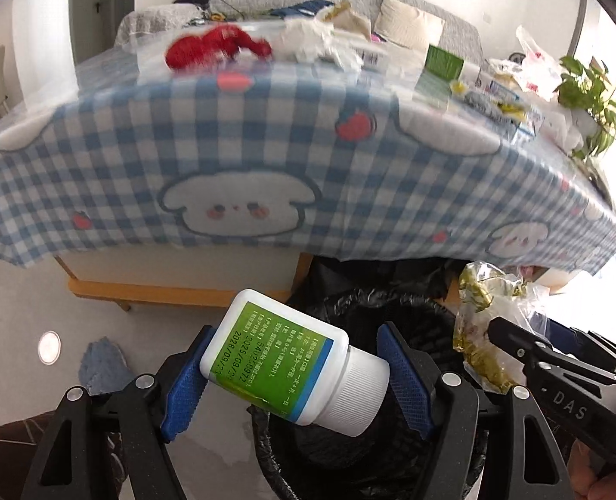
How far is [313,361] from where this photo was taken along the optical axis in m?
0.08

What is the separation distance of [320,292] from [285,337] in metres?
0.27

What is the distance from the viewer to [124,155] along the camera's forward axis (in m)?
0.14

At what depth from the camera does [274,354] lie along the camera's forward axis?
84 mm

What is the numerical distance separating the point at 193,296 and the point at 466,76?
1.719 feet

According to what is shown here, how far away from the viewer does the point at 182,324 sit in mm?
481

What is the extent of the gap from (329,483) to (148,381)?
29.1cm

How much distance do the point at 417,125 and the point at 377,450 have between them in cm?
47.4

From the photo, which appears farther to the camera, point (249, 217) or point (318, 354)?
point (249, 217)

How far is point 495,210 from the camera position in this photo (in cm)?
22.0

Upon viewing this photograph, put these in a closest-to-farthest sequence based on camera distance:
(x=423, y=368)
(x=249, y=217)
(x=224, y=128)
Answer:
(x=423, y=368)
(x=224, y=128)
(x=249, y=217)

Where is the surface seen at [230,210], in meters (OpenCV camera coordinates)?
(-0.061, -0.031, 0.201)

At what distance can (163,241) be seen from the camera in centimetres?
22.5

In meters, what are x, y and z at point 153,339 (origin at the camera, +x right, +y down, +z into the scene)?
(-0.313, 0.178, 0.448)

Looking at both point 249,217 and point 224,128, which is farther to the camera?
point 249,217

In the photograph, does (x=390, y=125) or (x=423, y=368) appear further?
(x=390, y=125)

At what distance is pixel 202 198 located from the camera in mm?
188

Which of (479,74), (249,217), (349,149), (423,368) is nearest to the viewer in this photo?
(423,368)

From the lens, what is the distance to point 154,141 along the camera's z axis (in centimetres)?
14.3

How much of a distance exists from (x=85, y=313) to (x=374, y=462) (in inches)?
26.11

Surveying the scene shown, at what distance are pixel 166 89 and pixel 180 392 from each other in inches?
6.17

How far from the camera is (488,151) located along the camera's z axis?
16.5 cm

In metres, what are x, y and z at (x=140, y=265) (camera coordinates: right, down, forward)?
(-0.225, 0.019, 0.305)
